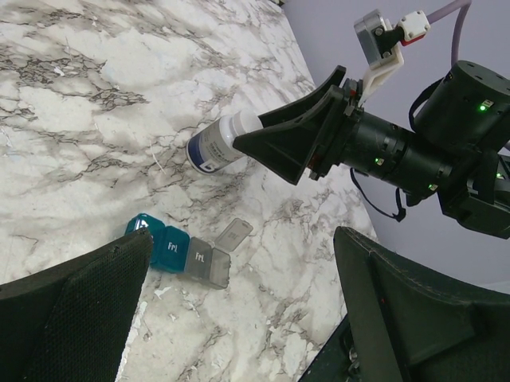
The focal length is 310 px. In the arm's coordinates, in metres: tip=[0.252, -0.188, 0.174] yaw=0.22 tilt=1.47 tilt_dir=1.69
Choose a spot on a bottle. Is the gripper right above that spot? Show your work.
Bottle: at (209, 150)
Going straight down, the gripper lands at: (94, 294)
Error right in the image ~ 0.064 m
Error up in the image ~ 0.160 m
Image right, in the arm's axes = (cos(yaw), sin(yaw)) = (cos(0.22), sin(0.22)) = (0.976, 0.218)
Image up, in the arm's axes = (-sin(yaw), cos(yaw)) = (-0.218, 0.976)
Move = error right * image right + error up * image up = 0.064 * (0.976, 0.218) + 0.160 * (-0.218, 0.976) = (0.028, 0.170) m
Target = tip + move = (0.252, -0.188) + (0.028, 0.170) = (0.280, -0.018) m
Length of the move = sqrt(0.028**2 + 0.170**2) = 0.172 m
Lined up (within 0.02 m)? 0.172 >= 0.02, so no
